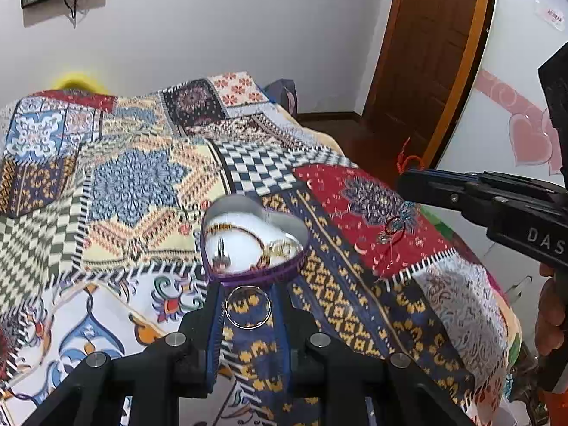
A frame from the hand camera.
Operator: quick one: does the purple heart-shaped box at pixel (283, 273) move right or left to get to the patterned cloth at pixel (87, 265)?
Robot: left
Operator: Is the purple heart-shaped box at pixel (283, 273) less than 7.2 inches in width? True or false?
Robot: true
